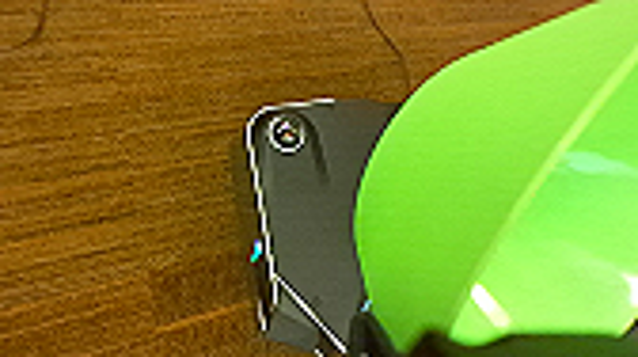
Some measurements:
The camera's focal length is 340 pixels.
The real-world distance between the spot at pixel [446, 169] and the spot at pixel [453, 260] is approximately 1.2 inches.
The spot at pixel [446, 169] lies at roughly 4.6 inches from the camera.
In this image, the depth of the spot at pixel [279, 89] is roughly 36.2 inches.
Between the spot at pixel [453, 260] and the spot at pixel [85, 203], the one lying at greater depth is the spot at pixel [85, 203].
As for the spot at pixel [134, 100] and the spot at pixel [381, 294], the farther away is the spot at pixel [134, 100].
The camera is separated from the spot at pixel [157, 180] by 30.4 inches.
